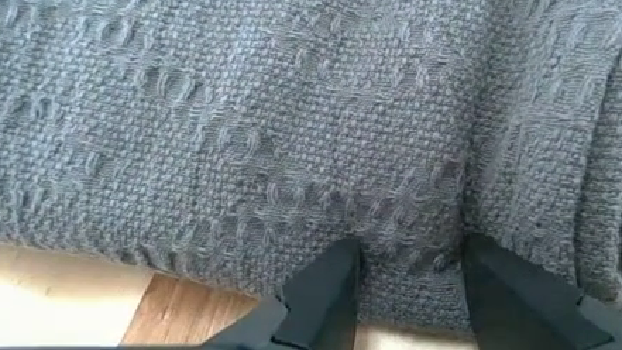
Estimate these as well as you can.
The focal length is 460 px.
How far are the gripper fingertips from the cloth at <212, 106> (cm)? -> 6.0
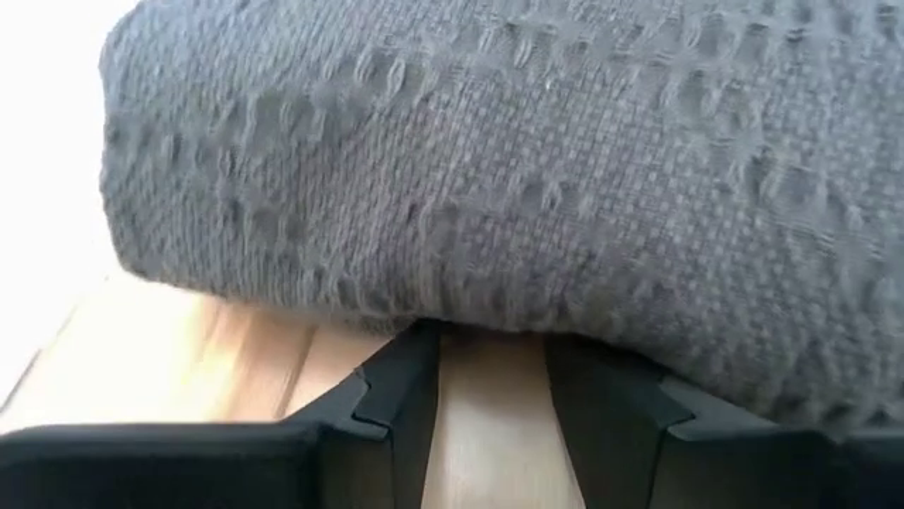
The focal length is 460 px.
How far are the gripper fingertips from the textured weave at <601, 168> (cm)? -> 5.3
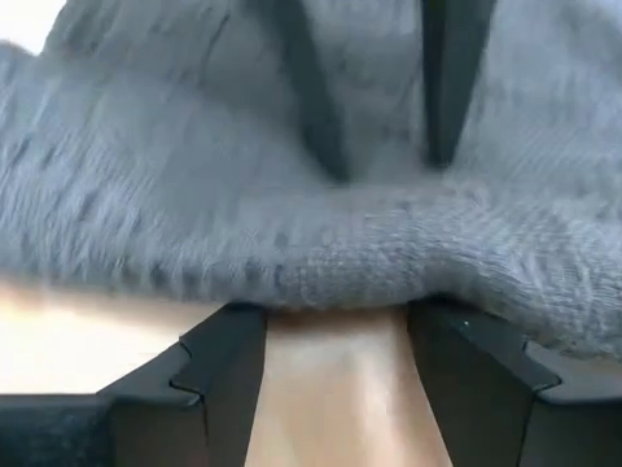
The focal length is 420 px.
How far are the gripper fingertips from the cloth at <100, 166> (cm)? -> 7.6
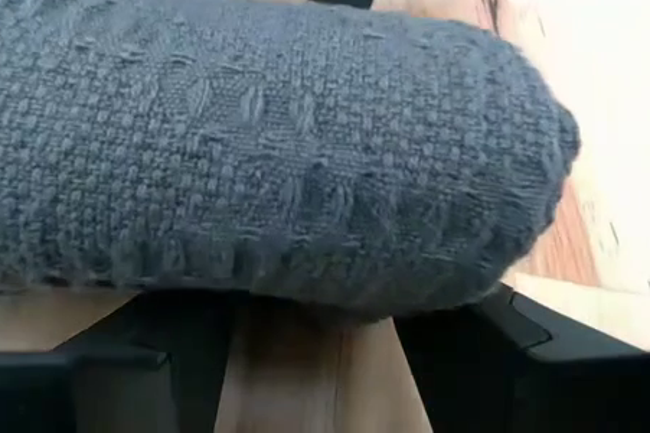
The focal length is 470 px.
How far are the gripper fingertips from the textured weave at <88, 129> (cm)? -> 6.6
